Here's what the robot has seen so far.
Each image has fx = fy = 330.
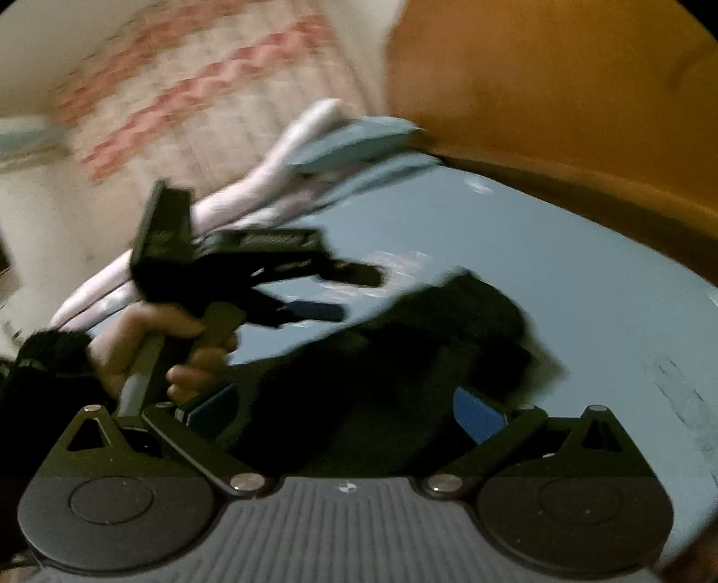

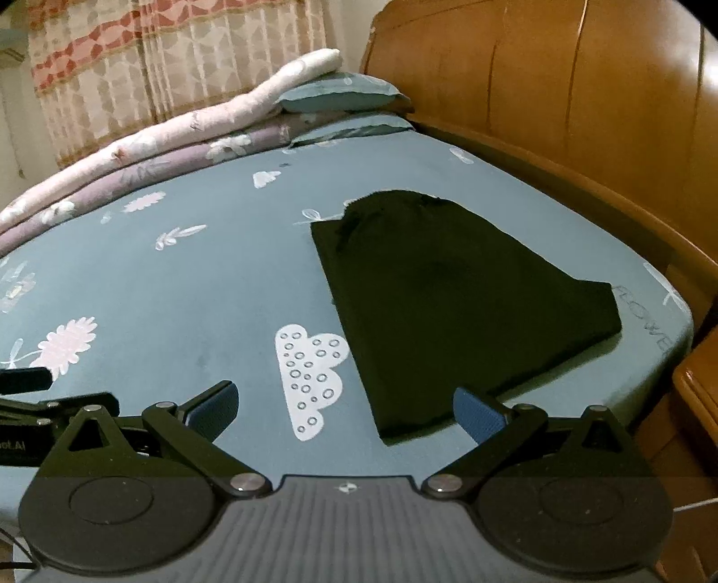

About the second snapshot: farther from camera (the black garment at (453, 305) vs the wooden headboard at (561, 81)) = The wooden headboard
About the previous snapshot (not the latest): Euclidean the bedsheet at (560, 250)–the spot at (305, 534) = 39 centimetres
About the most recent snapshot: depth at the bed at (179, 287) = 44 centimetres
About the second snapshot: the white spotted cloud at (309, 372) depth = 30 centimetres
